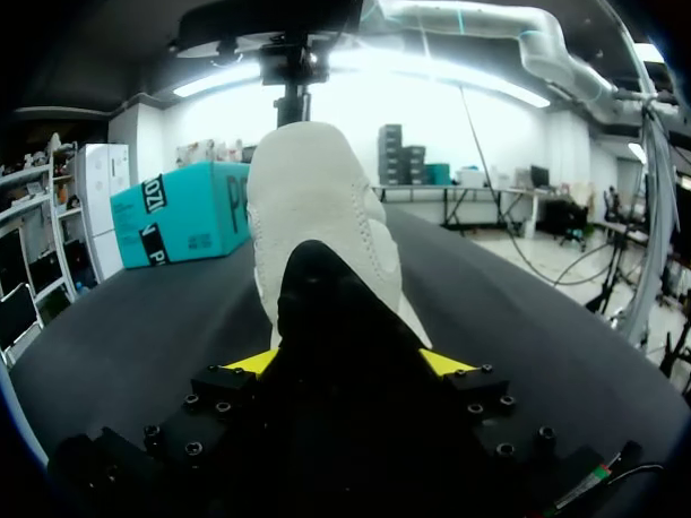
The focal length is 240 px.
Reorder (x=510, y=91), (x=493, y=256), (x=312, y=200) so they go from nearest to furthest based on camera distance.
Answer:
1. (x=312, y=200)
2. (x=493, y=256)
3. (x=510, y=91)

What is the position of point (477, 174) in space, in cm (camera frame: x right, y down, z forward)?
(173.7, -112.1, 266.8)

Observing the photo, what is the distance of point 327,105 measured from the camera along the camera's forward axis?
8.718 feet

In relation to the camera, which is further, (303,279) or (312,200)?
(312,200)

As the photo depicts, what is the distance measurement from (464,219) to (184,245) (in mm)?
3711

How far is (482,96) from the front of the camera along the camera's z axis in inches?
103.04

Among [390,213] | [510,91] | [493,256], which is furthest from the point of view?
[510,91]

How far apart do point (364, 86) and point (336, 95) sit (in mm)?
404

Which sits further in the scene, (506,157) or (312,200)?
(506,157)

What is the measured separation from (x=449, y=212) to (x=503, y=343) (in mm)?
3609

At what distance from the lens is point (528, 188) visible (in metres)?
2.999

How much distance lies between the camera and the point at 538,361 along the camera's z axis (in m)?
0.100

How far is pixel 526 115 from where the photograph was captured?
2.701 m

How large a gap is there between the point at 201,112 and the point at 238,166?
343.6 centimetres

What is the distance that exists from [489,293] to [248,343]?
204mm

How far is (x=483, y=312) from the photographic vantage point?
161 millimetres

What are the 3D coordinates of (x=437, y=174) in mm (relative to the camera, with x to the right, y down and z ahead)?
(1120, -1041, 2660)

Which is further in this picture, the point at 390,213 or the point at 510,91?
the point at 510,91

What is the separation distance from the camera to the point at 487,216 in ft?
10.967

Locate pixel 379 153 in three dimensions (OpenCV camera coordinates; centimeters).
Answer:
(41.3, -130.8, 273.1)

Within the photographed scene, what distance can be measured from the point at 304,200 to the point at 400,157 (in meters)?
2.800

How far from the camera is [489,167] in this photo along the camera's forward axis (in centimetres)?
295.1

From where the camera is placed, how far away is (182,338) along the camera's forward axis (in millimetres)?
152
